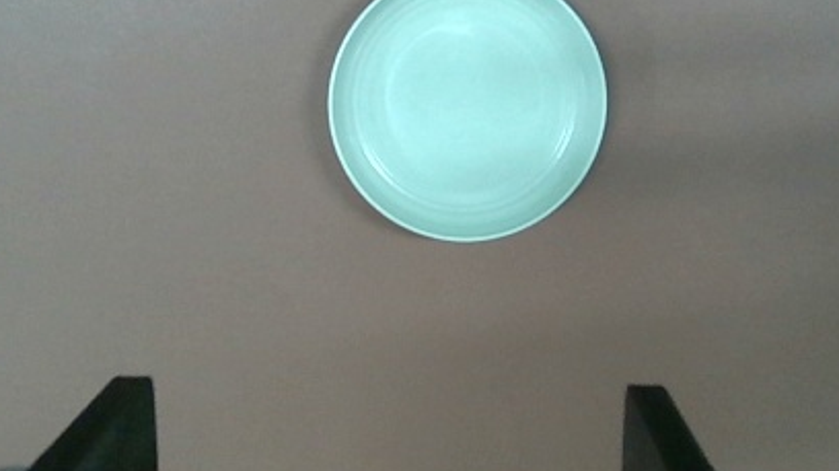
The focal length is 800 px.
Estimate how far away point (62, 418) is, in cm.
60.1
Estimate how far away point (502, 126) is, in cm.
53.4
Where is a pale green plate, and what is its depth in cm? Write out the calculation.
Position in the image: (467, 89)
Edge pixels: (369, 201), (565, 4)
Apparent size = sqrt((565 - 369)^2 + (201 - 4)^2) = 278 px
True size: about 18.2 cm
Depth = focal length * true size / apparent size = 800 * 18.2 / 278 = 52.4 cm
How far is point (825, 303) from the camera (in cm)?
55.3
